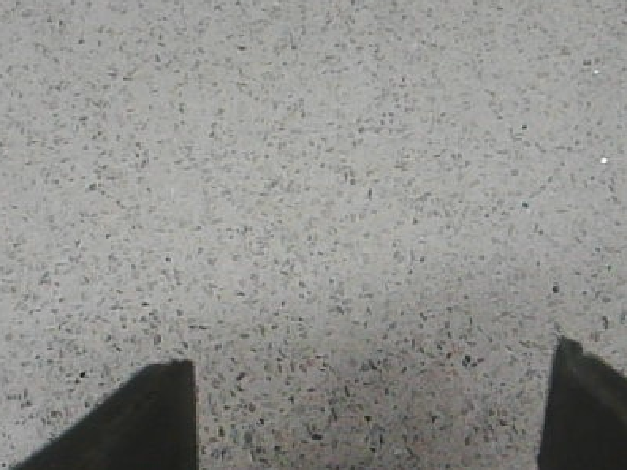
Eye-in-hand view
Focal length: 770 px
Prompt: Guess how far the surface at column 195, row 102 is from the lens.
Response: 31.1 cm

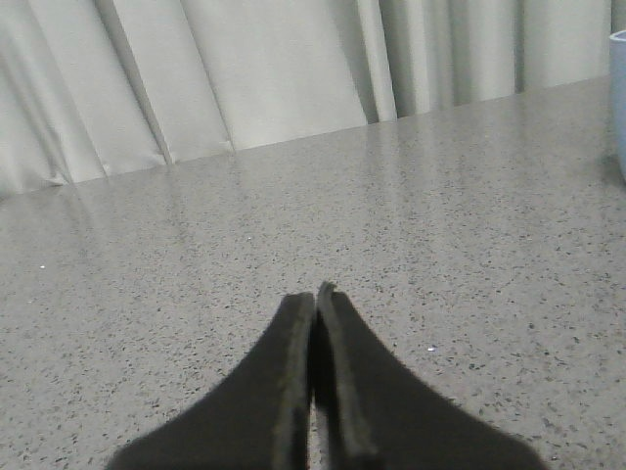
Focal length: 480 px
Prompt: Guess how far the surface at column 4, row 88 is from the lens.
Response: 61.0 cm

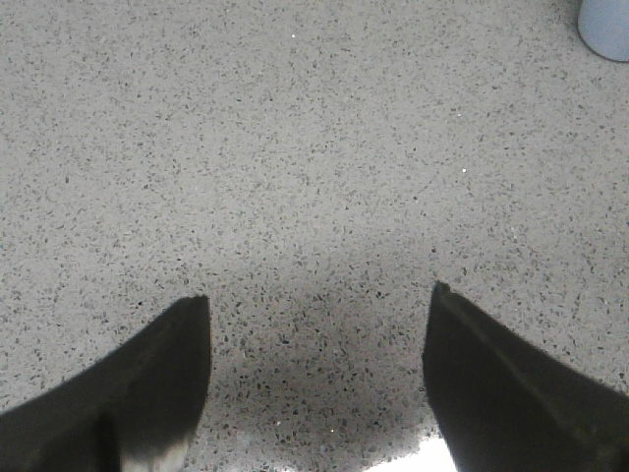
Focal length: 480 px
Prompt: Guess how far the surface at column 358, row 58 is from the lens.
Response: 32.6 cm

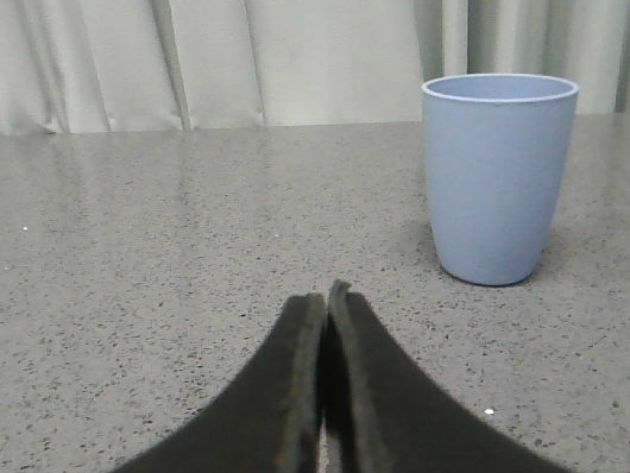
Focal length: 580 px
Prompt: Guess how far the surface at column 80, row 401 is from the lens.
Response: 25.6 cm

